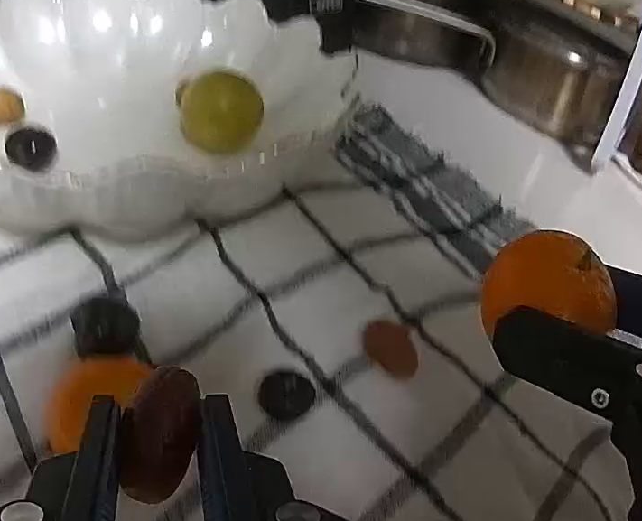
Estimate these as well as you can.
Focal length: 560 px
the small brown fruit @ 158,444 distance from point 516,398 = 19.1 centimetres.
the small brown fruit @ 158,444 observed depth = 10.8 centimetres.
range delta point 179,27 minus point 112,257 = 13.6 centimetres.
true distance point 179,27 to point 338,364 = 28.9 centimetres.
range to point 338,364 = 23.8 centimetres.
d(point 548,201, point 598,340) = 30.0 centimetres.
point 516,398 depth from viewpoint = 24.8 centimetres.
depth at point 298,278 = 27.1 centimetres.
